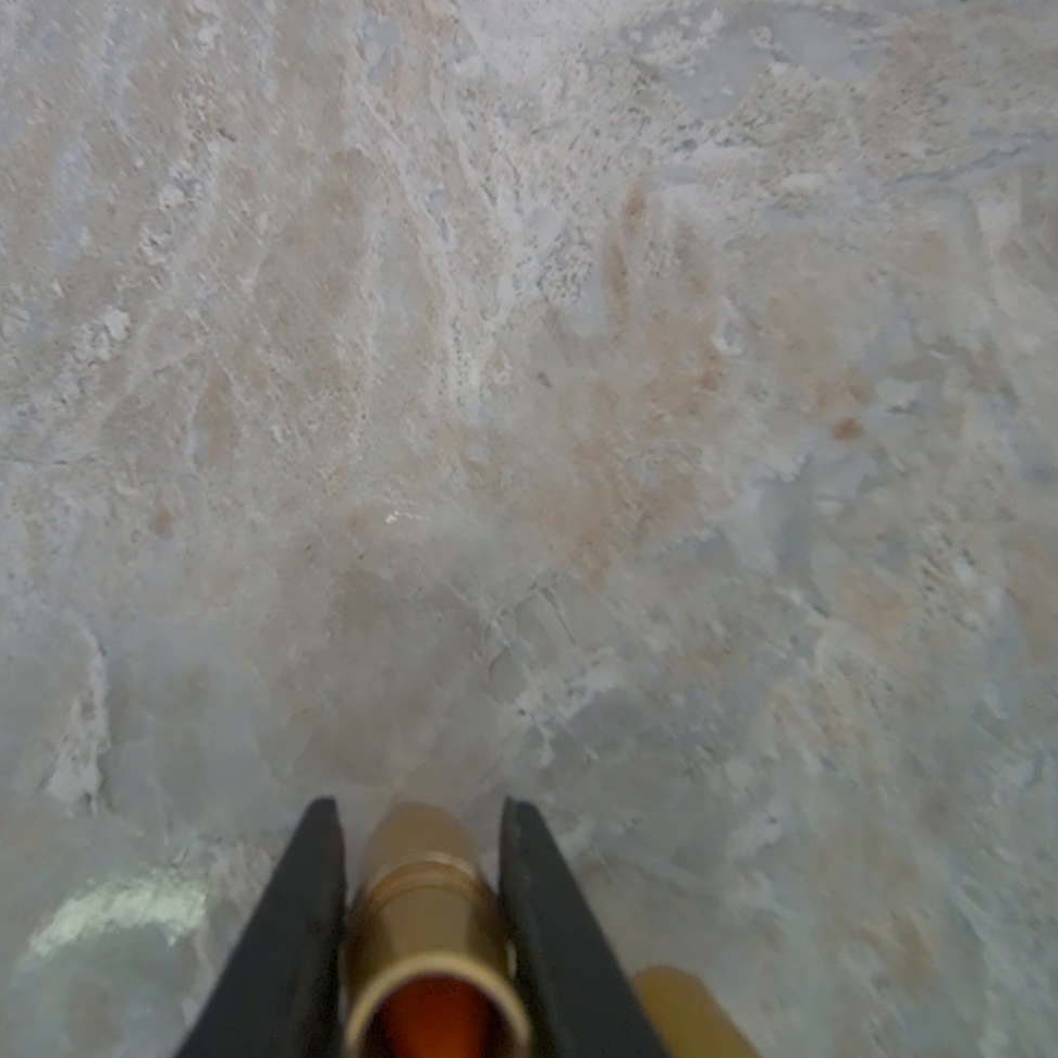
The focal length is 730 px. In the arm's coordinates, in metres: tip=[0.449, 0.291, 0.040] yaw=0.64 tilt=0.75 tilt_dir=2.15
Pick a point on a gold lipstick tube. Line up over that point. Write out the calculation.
Gold lipstick tube: at (428, 910)
Going straight down, the gripper lands at: (437, 838)
Offset right in the picture ≈ -0.002 m
Offset up in the picture ≈ -0.001 m
Picture right, in the arm's axes = (cos(yaw), sin(yaw)) = (cos(0.64), sin(0.64)) = (0.802, 0.597)
Picture up, in the arm's axes = (-sin(yaw), cos(yaw)) = (-0.597, 0.802)
Move = offset right * picture right + offset up * picture up = -0.002 * (0.802, 0.597) + (-0.001) * (-0.597, 0.802) = (-0.001, -0.002) m
New position = tip + move = (0.449, 0.291) + (-0.001, -0.002) = (0.448, 0.289) m
Length of the move = sqrt((-0.001)^2 + (-0.002)^2) = 0.002 m
Lined up already (within 0.02 m)? 0.002 < 0.02, so yes
